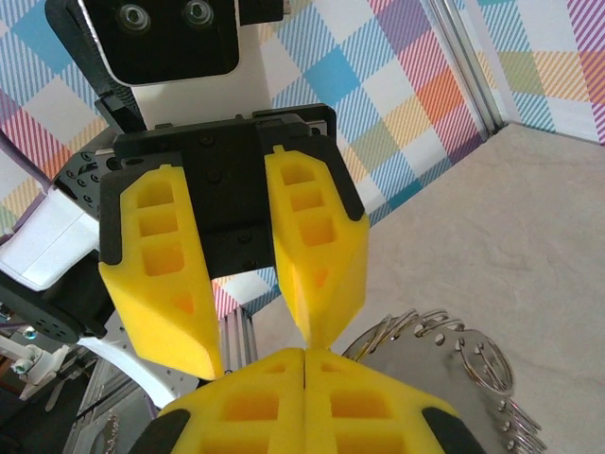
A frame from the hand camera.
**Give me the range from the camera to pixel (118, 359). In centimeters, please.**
48.6

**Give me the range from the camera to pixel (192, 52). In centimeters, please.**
12.2

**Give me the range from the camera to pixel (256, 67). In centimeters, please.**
14.0

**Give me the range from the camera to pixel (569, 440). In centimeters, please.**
36.7

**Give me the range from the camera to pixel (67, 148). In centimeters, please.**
69.3

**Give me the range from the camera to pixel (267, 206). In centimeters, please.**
15.4

